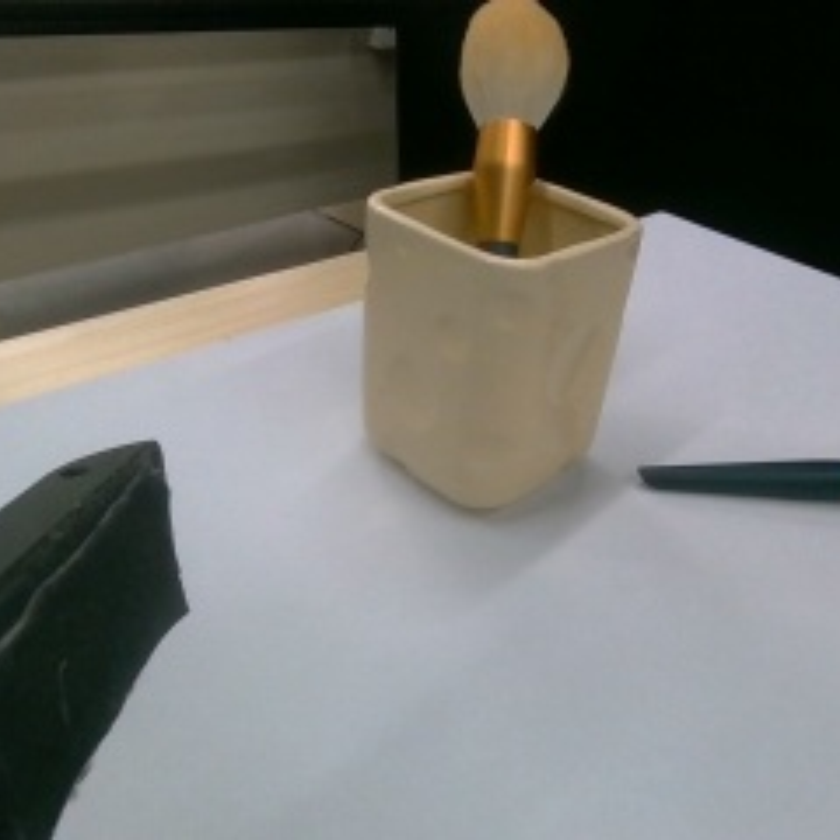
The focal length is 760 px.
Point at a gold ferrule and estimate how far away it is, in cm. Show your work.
Location: (505, 134)
Edge pixels: (474, 187), (530, 187)
Apparent size = 530 - 474 = 56 px
Actual size ≈ 2.2 cm
Depth = focal length × actual size / apparent size = 760 × 2.2 / 56 = 29.9 cm
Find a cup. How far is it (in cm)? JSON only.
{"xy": [491, 327], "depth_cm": 24.7}
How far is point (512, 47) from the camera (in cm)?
27.7
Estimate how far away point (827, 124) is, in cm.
91.4
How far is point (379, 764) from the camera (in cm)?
21.0
